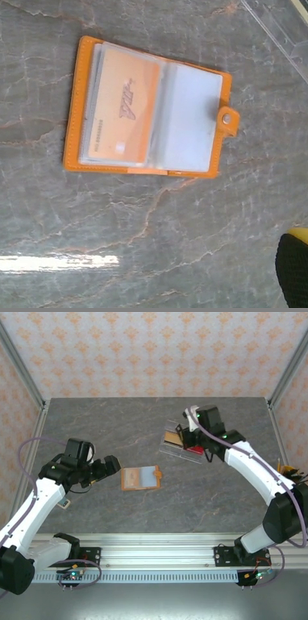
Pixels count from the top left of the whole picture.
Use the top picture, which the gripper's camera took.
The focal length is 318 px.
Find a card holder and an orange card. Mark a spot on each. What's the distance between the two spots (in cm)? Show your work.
Card holder: at (148, 118), depth ~ 26.9 cm
Orange card: at (123, 112), depth ~ 25.8 cm
Offset in the image plane ~ 2.2 cm
Depth offset = 26.9 - 25.8 = 1.1 cm
Straight-line distance = sqrt(offset in the image plane**2 + depth offset**2) = sqrt(2.2**2 + 1.1**2) = 2.5 cm
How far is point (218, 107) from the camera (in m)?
0.303
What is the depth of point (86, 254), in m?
0.262
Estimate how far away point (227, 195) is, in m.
0.337
